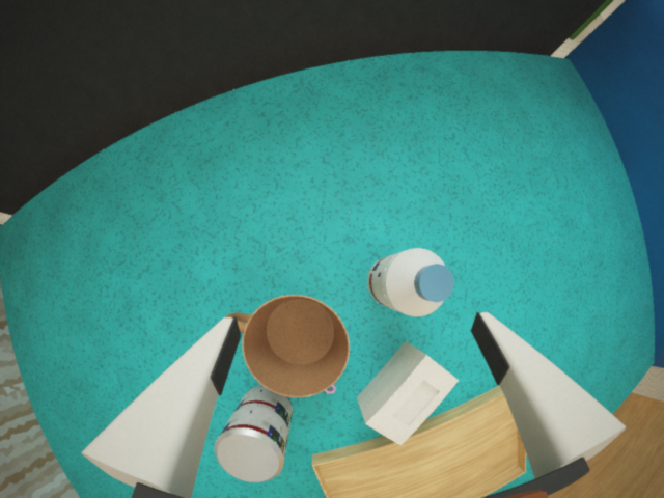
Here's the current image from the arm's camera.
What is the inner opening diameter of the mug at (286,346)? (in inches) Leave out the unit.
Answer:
3.8
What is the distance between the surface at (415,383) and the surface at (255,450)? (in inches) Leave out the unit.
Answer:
6.7
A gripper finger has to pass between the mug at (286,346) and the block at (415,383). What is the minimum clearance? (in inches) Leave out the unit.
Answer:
2.4
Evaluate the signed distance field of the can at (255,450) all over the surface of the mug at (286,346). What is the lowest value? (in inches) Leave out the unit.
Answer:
1.2
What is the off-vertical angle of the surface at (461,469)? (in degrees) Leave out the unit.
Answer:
90
